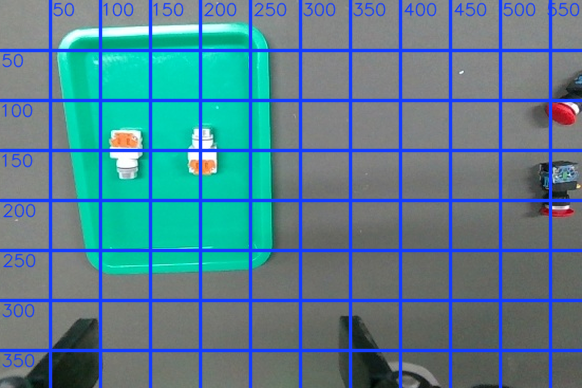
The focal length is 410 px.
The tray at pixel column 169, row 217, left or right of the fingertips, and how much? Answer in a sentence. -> The off-center distance of the tray at pixel column 169, row 217 from the gripper centerline is 103 millimeters left.
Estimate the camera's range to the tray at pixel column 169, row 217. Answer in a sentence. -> Looking through the camera, the tray at pixel column 169, row 217 is about 595 millimeters away.
